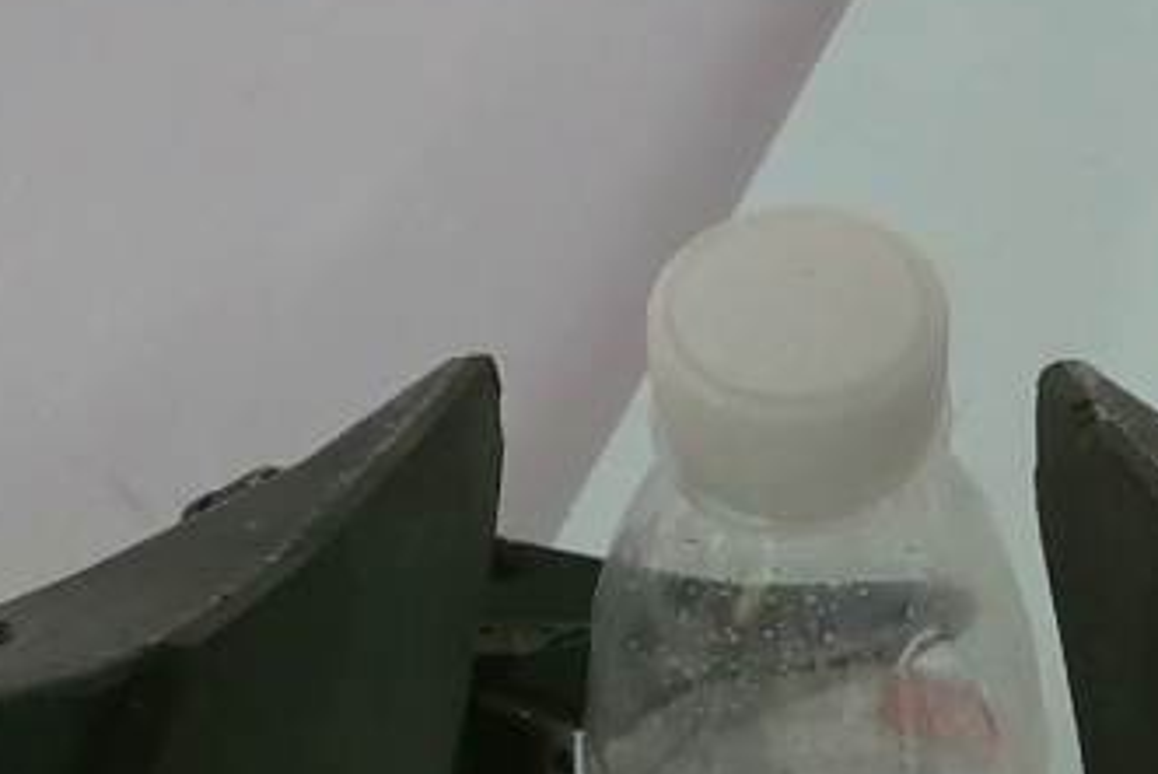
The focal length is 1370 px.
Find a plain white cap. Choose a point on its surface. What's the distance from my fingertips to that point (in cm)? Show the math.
Where the fingertips would meet: at (763, 394), depth ≈ 14.9 cm
Plain white cap: at (802, 316), depth ≈ 14.9 cm
Ahead = object depth - fingertip depth = 14.9 - 14.9 = 0.0 cm
Right of the fingertips ≈ 0.4 cm
Down from the fingertips ≈ -0.8 cm
Total distance = √(ahead² + right² + down²) = √(0.0² + 0.4² + (-0.8)²) = 0.9 cm
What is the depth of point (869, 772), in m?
0.188
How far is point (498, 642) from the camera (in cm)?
22.2
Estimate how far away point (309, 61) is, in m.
0.761
